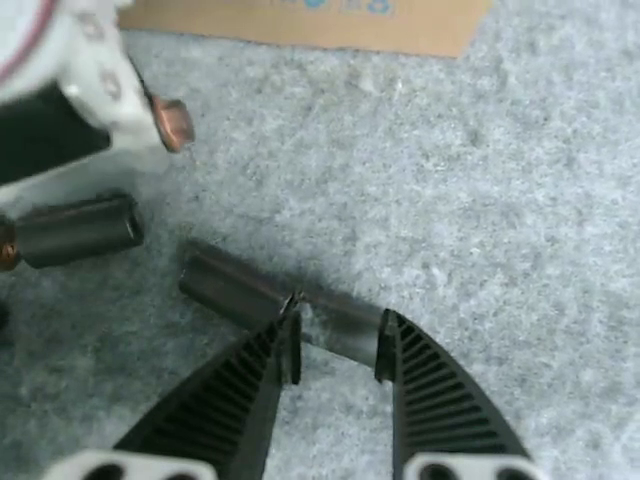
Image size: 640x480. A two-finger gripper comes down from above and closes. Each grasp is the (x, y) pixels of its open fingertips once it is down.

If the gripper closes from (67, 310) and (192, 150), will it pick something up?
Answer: No

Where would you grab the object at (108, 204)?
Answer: [[77, 177], [97, 293]]

